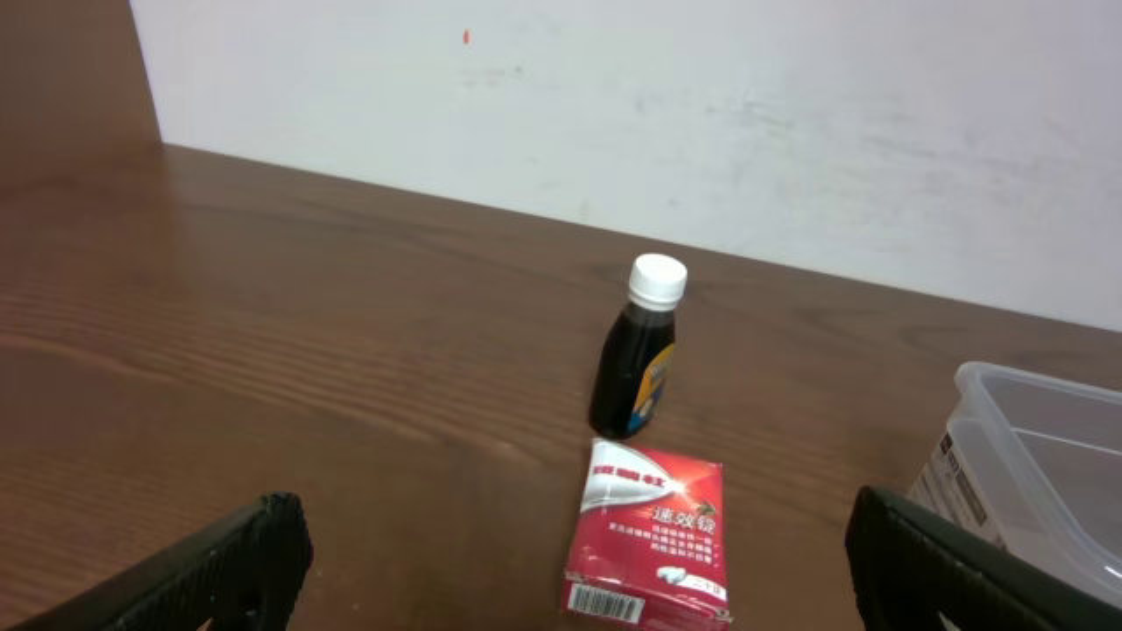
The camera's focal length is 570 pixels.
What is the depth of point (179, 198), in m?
0.54
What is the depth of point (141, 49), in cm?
58.5
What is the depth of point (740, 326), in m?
0.49
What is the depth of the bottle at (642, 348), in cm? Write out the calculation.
Physical size: about 3.7 cm
Endpoints: (607, 339), (670, 355)
Size in the image = sqrt((670 - 607)^2 + (355 - 339)^2) = 65 px
Depth = focal length * physical size / size in the image = 570 * 3.7 / 65 = 32.4 cm
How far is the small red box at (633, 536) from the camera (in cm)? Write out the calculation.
Physical size: about 6.5 cm
Endpoints: (576, 525), (723, 554)
Size in the image = sqrt((723 - 576)^2 + (554 - 525)^2) = 150 px
Depth = focal length * physical size / size in the image = 570 * 6.5 / 150 = 24.7 cm
